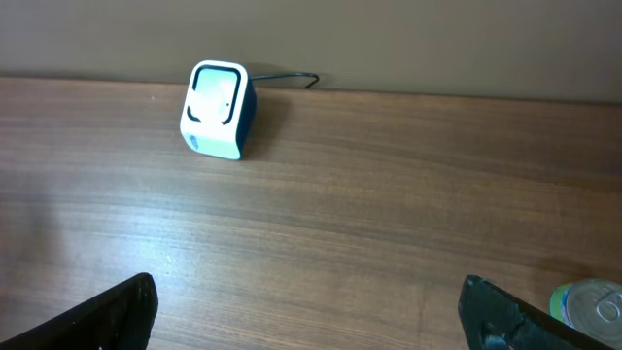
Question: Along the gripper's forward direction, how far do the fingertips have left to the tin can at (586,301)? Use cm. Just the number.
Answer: 17.9

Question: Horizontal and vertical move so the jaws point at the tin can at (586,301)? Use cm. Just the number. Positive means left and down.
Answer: -29.8, +19.3

